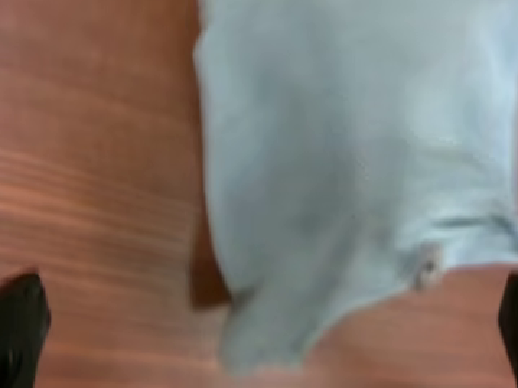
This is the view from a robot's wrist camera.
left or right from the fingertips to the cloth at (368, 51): right
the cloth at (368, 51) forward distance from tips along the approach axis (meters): 0.180
